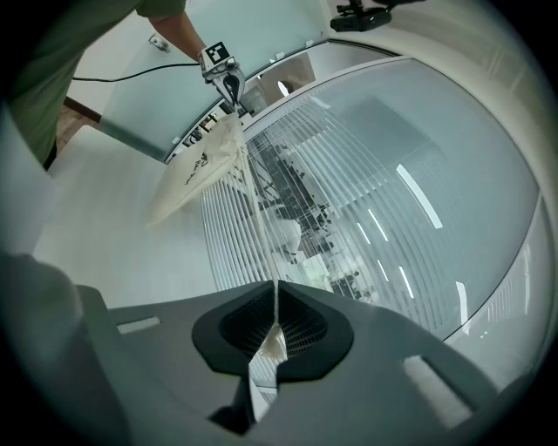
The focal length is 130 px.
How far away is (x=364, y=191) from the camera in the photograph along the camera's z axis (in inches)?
13.34

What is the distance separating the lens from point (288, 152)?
0.488m

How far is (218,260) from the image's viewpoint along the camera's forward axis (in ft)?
1.562

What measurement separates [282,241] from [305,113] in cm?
55.4

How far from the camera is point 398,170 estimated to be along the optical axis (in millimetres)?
300

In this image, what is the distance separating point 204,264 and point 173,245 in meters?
0.123

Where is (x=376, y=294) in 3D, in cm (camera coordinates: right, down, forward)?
(25.0, 19.3, 27.2)

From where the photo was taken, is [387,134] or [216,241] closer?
[387,134]

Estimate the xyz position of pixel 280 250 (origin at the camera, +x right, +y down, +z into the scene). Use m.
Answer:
(0.001, 0.096, 0.419)

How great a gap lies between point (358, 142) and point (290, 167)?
0.254m

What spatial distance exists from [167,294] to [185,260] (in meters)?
0.122

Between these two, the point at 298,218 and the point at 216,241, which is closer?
the point at 298,218

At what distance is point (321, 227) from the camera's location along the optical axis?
1.239ft

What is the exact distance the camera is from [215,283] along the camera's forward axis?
1.361 feet

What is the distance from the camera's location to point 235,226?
492 mm

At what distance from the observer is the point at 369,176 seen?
33.9 cm
